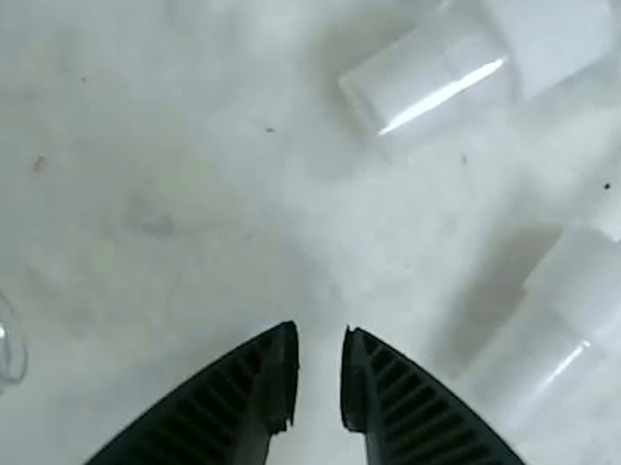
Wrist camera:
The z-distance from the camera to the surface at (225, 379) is 11.2 centimeters.
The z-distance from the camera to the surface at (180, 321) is 13.7 centimeters.
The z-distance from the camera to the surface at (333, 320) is 14.0 centimeters.
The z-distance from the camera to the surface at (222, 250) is 13.6 centimeters.
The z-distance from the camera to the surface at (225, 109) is 13.2 centimeters.
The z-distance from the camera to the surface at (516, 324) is 13.4 centimeters.
